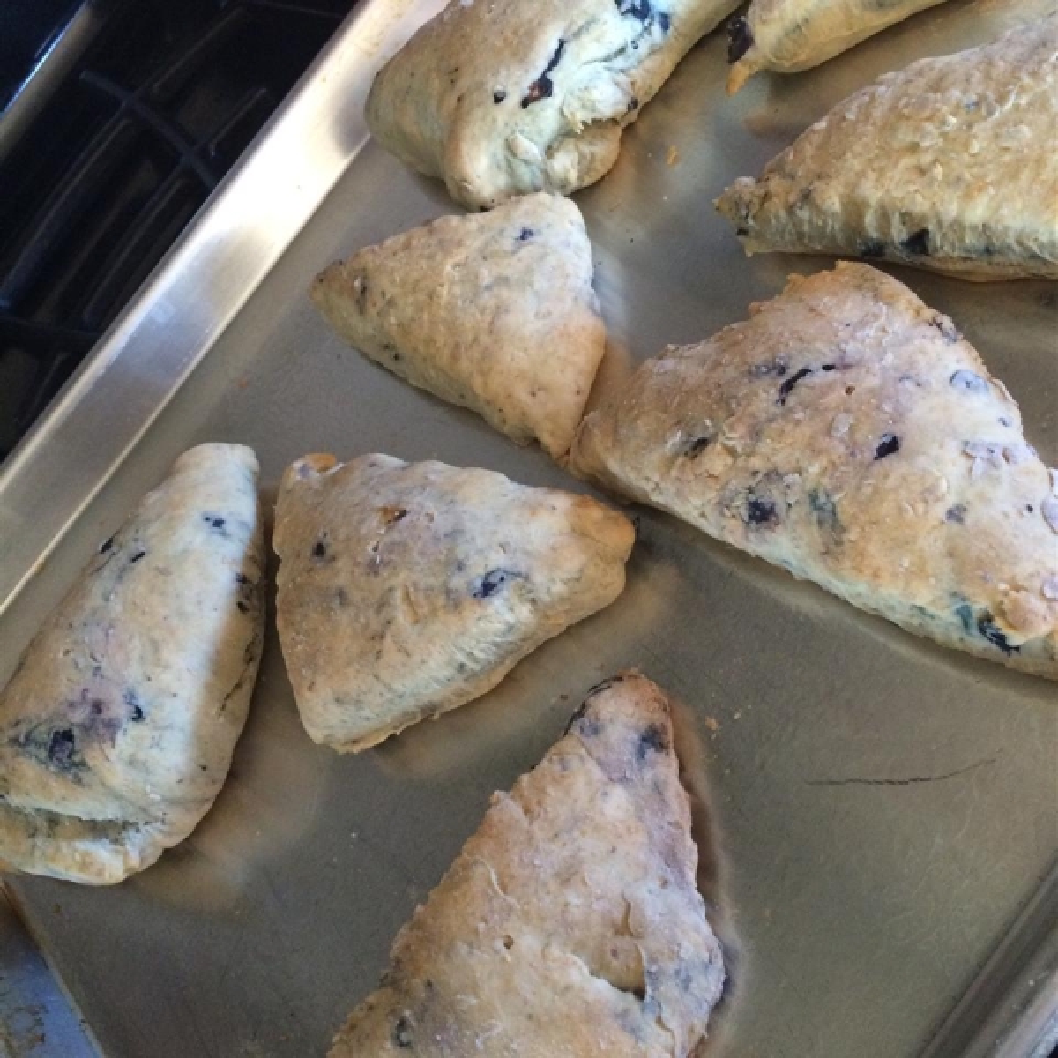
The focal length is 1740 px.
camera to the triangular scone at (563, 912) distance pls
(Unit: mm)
Looks like 441 millimetres.

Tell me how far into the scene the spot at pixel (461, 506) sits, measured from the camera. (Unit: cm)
48.6 centimetres from the camera.

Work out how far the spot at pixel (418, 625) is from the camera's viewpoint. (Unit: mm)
Roughly 480 millimetres.

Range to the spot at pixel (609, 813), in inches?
17.7 inches or so.

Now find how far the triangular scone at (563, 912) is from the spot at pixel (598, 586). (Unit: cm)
Around 8.9 centimetres, point to point.

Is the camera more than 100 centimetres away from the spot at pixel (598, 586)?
no

